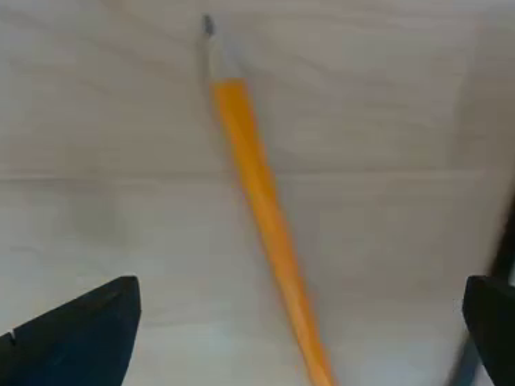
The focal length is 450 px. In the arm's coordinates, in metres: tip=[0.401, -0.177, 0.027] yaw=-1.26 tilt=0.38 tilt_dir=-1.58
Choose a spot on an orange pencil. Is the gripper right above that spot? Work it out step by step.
Orange pencil: at (267, 230)
Spot straight below the gripper: (255, 241)
Error right in the image ≈ 0.003 m
Error up in the image ≈ 0.004 m
Image right, in the arm's axes = (cos(yaw), sin(yaw)) = (cos(-1.26), sin(-1.26)) = (0.306, -0.952)
Image up, in the arm's axes = (-sin(yaw), cos(yaw)) = (0.952, 0.306)
Move = error right × image right + error up × image up = 0.003 × (0.306, -0.952) + 0.004 × (0.952, 0.306) = (0.005, -0.002) m
Target = tip + move = (0.401, -0.177) + (0.005, -0.002) = (0.406, -0.179) m
Length of the move = √(0.005² + (-0.002)²) = 0.005 m
Lined up (within 0.02 m)? 0.005 < 0.02, so yes
